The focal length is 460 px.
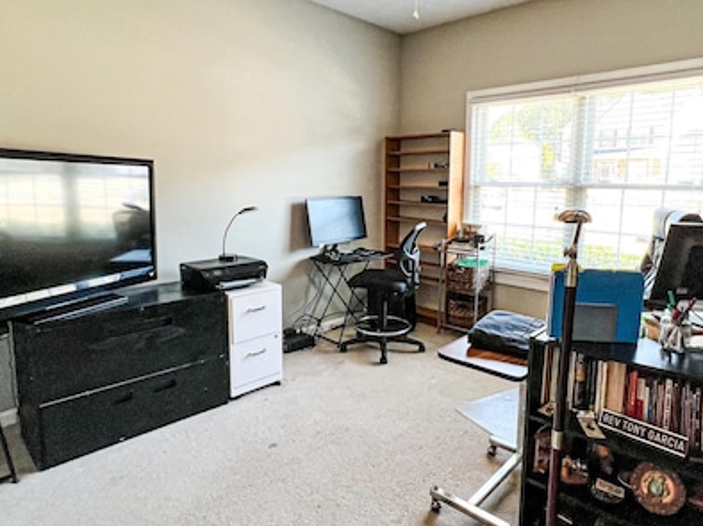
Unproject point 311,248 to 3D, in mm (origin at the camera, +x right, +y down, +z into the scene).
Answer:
(-321, -139, 4016)

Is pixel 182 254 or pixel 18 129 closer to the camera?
pixel 18 129

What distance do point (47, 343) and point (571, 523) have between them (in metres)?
2.29

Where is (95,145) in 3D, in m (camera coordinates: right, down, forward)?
(-1.48, -0.70, 2.80)

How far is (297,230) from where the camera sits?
3.89m

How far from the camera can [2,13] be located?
95.4 inches

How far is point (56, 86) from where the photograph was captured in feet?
8.61

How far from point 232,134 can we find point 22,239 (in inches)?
61.9

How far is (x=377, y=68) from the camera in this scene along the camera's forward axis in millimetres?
4252

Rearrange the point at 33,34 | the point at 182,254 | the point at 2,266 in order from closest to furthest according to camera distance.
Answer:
the point at 2,266 < the point at 33,34 < the point at 182,254

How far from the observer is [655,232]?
2.53 meters

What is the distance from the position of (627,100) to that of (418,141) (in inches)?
71.7

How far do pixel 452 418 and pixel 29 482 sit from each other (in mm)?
2036

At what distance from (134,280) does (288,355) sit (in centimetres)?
133

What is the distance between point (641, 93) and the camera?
3026 mm

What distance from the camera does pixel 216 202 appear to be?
133 inches

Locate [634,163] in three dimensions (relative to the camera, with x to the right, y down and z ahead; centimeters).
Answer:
(204, -72, 312)

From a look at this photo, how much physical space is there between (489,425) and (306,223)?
91.7 inches

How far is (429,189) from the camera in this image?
14.1 feet

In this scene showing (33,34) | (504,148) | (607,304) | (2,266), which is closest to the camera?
(607,304)

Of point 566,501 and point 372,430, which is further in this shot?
point 372,430

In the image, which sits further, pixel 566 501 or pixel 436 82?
pixel 436 82

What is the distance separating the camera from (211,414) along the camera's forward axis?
277cm
